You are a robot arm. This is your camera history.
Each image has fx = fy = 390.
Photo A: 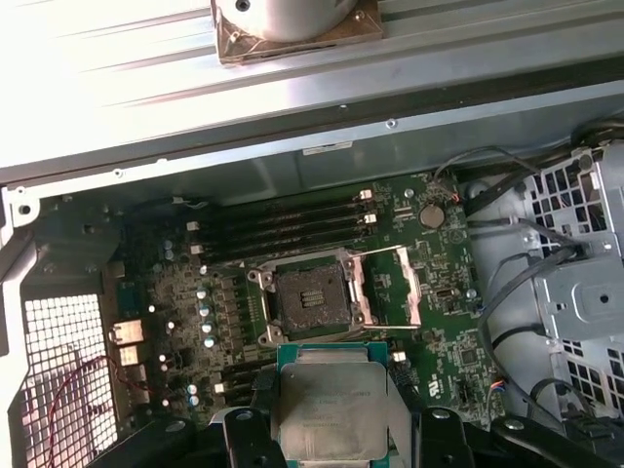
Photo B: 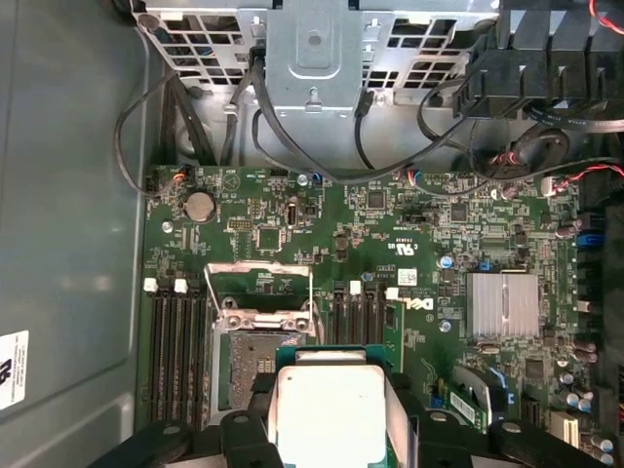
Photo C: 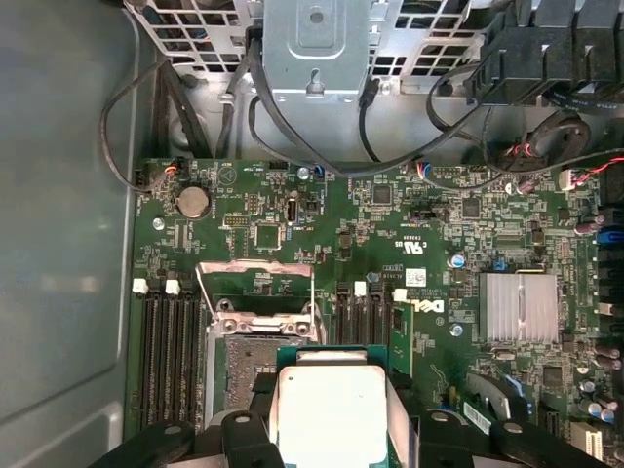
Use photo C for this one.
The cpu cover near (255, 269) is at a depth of 25.2 cm.
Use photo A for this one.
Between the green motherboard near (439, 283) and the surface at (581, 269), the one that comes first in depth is the surface at (581, 269).
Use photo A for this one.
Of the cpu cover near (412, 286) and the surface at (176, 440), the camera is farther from the cpu cover near (412, 286).
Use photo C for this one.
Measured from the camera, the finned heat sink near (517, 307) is 23.5 cm away.
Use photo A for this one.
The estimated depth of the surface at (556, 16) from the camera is 36.5 cm.
